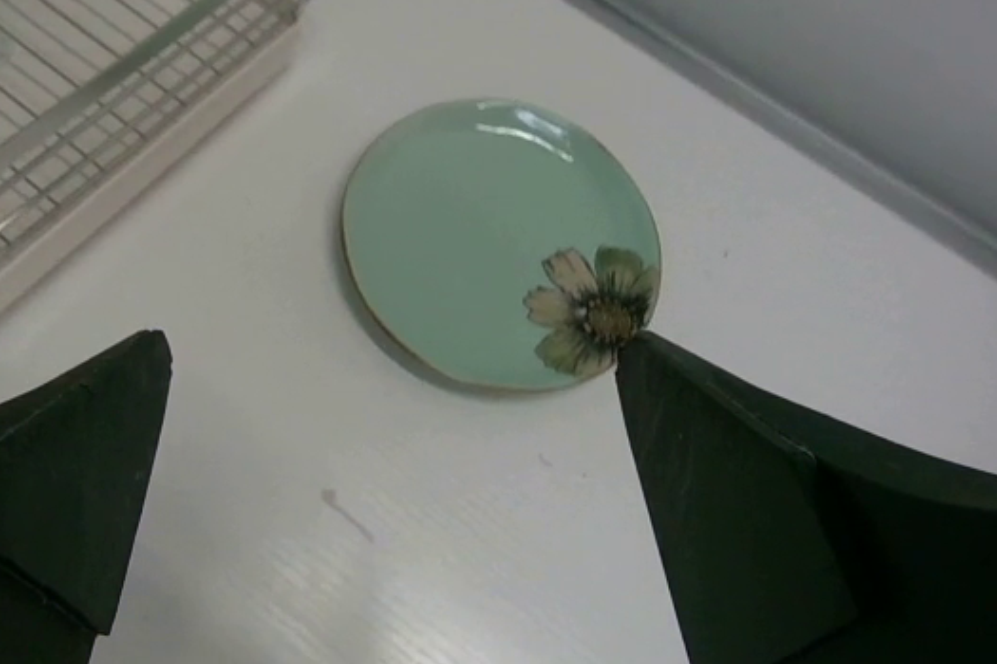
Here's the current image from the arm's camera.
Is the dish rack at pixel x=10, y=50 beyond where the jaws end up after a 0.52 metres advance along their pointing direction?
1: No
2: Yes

1

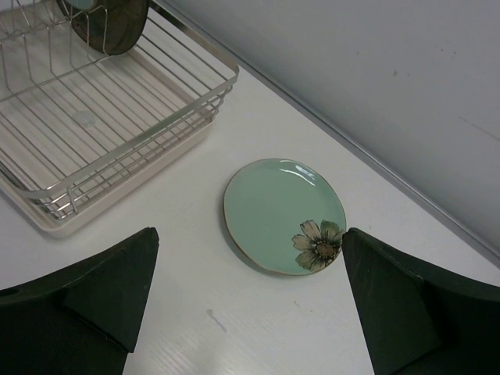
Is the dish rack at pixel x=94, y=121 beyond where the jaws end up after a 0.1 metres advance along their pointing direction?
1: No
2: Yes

2

